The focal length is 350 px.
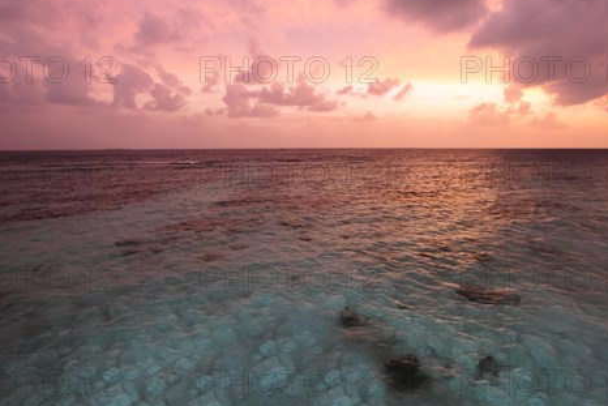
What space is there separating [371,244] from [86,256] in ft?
42.7

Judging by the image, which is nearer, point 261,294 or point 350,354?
point 350,354

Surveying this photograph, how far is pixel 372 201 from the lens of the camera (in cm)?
3137

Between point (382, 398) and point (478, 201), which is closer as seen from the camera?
point (382, 398)

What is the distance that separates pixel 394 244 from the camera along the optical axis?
1748 centimetres

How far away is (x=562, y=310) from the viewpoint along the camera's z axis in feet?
33.7

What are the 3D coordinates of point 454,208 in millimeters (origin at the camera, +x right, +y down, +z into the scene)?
(12315, 460, 27979)

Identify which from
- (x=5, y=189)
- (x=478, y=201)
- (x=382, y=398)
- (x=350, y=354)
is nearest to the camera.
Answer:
(x=382, y=398)

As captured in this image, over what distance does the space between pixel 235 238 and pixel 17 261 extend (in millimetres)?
9110

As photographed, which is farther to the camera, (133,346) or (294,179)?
(294,179)

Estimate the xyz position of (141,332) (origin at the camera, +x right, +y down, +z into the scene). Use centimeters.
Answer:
(-435, 350, 979)

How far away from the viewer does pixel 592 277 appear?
1279cm

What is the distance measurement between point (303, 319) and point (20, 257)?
1371 centimetres

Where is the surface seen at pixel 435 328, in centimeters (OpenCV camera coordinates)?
(361, 345, 940)

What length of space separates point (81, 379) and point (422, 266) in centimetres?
1160

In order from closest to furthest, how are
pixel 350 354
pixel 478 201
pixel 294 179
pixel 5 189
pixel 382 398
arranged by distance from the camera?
1. pixel 382 398
2. pixel 350 354
3. pixel 478 201
4. pixel 5 189
5. pixel 294 179

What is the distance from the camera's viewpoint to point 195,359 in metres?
8.55

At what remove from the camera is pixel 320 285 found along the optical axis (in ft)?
41.6

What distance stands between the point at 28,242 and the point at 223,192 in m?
20.3

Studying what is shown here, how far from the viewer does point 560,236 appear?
18485 mm

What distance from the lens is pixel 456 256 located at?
15.4 meters

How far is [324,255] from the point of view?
16079 millimetres

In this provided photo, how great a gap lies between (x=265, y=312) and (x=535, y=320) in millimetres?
7878
